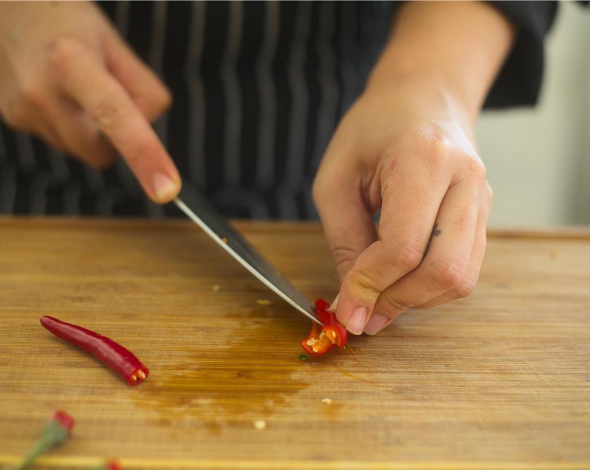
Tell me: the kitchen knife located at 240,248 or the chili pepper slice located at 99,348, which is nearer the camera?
The chili pepper slice
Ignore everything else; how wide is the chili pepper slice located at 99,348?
1.0 centimeters
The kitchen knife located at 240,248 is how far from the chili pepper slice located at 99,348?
10.0 centimeters
